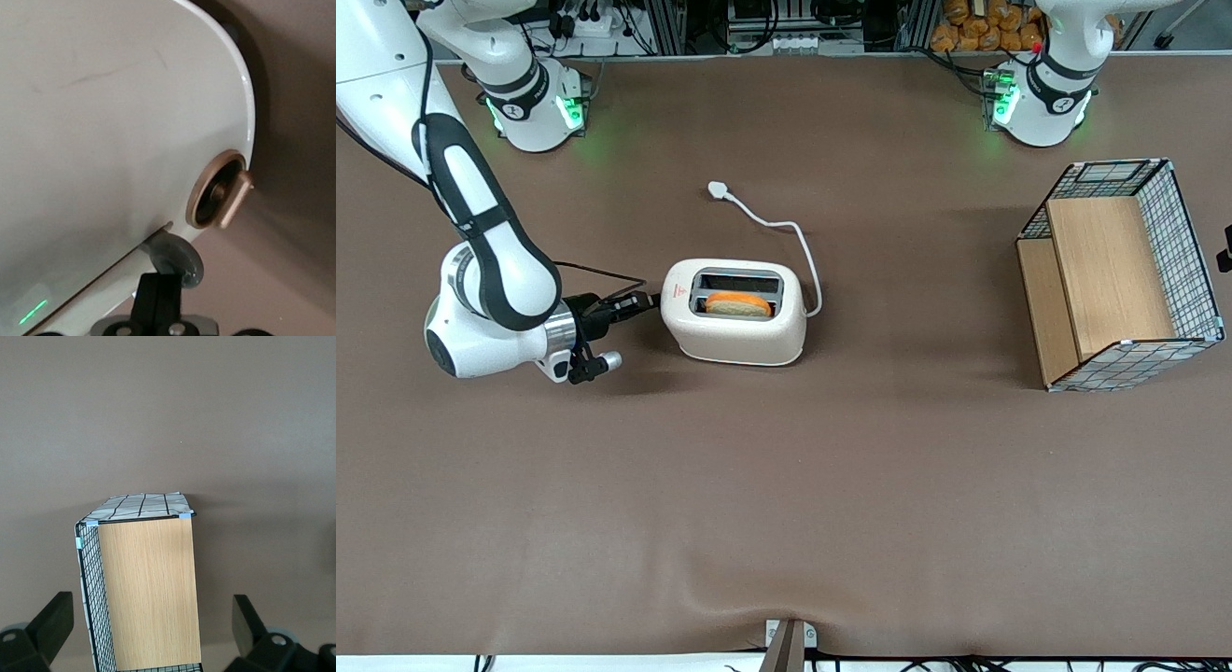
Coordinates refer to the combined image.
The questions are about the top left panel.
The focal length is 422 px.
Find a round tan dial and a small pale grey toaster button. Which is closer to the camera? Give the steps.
Round tan dial: pixel (220, 192), depth ≈ 18.9 cm
Small pale grey toaster button: pixel (179, 259), depth ≈ 15.4 cm
Depths: 15.4 < 18.9
Closer to the camera: small pale grey toaster button
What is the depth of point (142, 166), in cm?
14.7
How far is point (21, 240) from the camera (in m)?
0.12
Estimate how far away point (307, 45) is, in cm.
17.6
